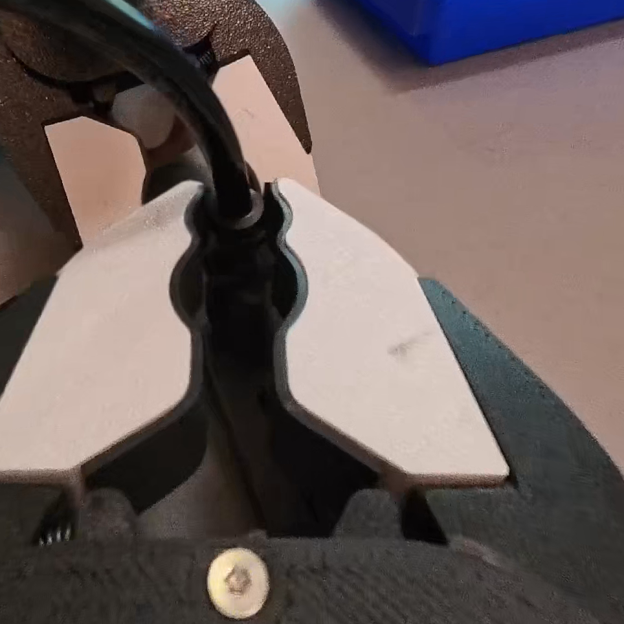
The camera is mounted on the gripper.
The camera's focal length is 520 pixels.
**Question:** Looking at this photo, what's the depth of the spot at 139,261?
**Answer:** 0.094 m.

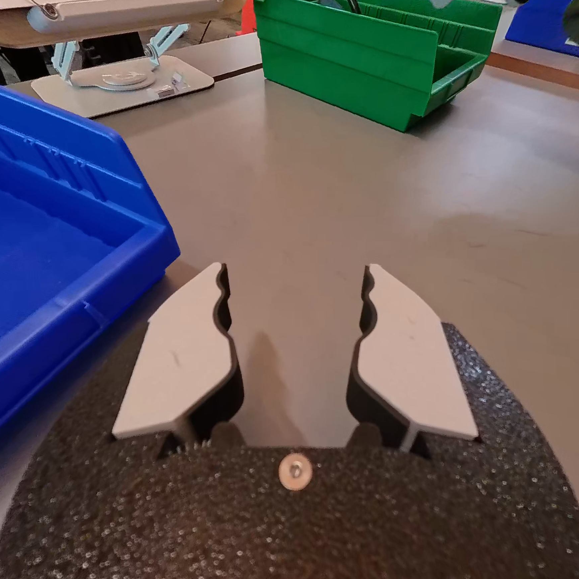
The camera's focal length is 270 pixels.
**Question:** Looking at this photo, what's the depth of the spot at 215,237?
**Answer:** 0.239 m.

